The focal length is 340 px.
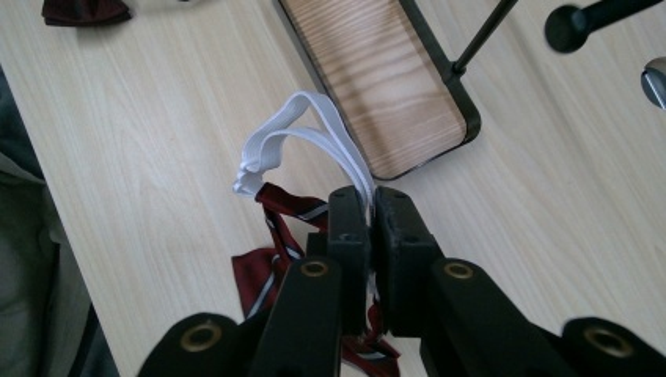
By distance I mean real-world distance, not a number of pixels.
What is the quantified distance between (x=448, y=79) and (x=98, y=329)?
1.335ft

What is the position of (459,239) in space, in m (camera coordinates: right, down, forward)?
(0.104, 0.042, 0.278)

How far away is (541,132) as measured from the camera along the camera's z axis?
292 millimetres

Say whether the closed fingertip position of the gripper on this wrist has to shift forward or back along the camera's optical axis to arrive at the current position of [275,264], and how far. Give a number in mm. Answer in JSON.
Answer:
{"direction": "forward", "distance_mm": 145}

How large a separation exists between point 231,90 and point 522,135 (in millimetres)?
249

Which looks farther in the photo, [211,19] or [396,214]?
[211,19]

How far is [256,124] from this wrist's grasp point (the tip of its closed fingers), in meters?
0.192

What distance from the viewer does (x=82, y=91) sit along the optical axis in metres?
0.278

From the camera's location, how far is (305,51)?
11.11 inches

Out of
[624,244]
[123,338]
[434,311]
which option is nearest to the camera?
[434,311]

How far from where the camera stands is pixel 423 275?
0.245 ft

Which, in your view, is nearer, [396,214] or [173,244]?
[396,214]

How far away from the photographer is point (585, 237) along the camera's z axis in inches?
11.12

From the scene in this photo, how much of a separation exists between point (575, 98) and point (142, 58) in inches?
14.71

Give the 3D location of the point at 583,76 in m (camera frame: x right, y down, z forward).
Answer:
(0.222, -0.099, 0.300)

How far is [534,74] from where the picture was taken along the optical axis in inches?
11.74

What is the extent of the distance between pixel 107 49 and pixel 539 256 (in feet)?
1.306

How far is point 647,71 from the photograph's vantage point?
0.305 meters

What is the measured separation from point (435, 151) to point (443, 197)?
3.8cm

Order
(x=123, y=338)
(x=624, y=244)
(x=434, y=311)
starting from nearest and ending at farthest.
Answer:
(x=434, y=311)
(x=123, y=338)
(x=624, y=244)

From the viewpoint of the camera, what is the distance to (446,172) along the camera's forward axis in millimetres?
284

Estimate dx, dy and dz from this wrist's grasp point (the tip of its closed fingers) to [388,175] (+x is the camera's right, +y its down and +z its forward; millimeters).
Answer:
(36, -17, 161)

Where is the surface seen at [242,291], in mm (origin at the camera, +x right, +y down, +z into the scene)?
(-69, 79, 261)

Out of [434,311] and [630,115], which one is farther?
[630,115]

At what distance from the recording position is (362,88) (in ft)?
0.917

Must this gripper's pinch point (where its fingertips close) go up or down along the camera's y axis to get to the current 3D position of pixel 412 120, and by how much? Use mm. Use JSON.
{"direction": "up", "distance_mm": 62}

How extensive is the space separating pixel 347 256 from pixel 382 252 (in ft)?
0.043
